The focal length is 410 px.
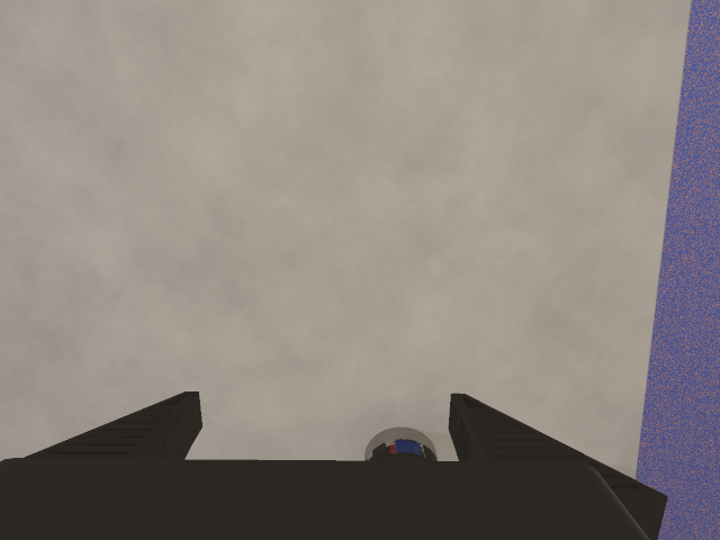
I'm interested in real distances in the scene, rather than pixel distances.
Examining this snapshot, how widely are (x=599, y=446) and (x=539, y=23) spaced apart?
326mm

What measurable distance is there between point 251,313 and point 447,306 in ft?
0.49

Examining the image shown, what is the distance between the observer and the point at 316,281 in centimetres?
30.8

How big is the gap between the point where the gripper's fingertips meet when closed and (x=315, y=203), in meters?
0.19

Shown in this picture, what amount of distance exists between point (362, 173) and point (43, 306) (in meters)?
0.27

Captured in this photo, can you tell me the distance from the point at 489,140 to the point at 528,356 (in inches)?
6.59

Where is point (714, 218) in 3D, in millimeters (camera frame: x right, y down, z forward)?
(844, -122, 976)

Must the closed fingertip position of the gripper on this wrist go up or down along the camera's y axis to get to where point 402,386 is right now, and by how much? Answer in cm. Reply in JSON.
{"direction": "down", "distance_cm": 5.1}

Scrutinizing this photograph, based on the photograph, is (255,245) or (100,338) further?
(100,338)

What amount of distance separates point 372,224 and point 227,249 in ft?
0.36

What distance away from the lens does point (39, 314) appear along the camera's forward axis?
32.1cm

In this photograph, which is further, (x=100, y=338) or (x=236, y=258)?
(x=100, y=338)

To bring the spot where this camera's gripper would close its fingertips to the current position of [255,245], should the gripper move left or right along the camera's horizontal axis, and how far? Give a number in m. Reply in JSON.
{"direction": "left", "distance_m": 0.066}

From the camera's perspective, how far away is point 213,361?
1.080 feet

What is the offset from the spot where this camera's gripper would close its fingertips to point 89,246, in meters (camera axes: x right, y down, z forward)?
(-0.190, -0.060, 0.180)

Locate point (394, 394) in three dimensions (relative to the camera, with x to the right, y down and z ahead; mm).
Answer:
(28, 101, 334)

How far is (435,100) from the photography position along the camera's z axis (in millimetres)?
271

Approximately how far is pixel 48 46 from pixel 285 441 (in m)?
0.33

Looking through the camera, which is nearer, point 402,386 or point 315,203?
point 315,203

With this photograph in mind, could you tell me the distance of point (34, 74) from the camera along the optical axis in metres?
0.27

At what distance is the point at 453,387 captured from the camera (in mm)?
331

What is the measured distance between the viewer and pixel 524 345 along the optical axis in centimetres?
31.9

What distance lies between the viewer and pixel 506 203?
28.9 centimetres

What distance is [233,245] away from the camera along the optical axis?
0.991 feet

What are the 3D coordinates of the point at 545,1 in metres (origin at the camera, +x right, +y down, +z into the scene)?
(0.114, -0.166, 0.254)
